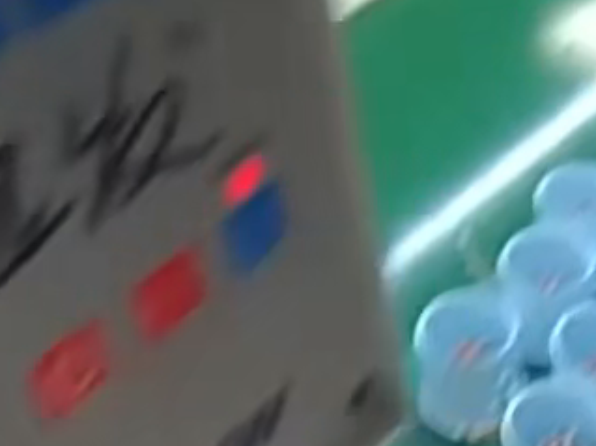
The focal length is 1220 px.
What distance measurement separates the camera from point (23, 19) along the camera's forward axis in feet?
0.512

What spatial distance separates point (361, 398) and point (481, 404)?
0.402 meters

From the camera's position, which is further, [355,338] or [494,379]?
[494,379]

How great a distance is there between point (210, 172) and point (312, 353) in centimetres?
5.1

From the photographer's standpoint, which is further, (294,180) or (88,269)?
(294,180)

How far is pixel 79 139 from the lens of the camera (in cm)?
16.9

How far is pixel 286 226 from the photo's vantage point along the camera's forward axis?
0.676ft

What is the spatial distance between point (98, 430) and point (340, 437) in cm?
6.1

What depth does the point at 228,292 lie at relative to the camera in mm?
202

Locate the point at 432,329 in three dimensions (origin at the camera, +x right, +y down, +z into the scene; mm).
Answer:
(71, 56, 642)

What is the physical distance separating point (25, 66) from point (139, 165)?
2.6cm

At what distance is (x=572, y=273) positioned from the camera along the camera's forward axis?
0.655m

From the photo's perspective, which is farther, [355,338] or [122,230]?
[355,338]

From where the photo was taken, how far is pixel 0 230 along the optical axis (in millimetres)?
166

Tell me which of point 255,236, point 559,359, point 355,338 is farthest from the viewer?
point 559,359

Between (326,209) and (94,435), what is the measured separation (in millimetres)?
53

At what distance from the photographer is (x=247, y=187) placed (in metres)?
0.195

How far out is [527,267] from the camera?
2.174 ft

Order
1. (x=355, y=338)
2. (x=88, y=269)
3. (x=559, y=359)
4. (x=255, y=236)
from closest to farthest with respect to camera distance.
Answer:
(x=88, y=269)
(x=255, y=236)
(x=355, y=338)
(x=559, y=359)

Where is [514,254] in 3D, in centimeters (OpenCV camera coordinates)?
(11.9, 1.8, 66.6)

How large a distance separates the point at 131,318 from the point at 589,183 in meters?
0.562

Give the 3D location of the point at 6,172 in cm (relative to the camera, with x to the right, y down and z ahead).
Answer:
(-3.7, -0.7, 16.3)

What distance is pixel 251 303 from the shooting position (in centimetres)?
20.8
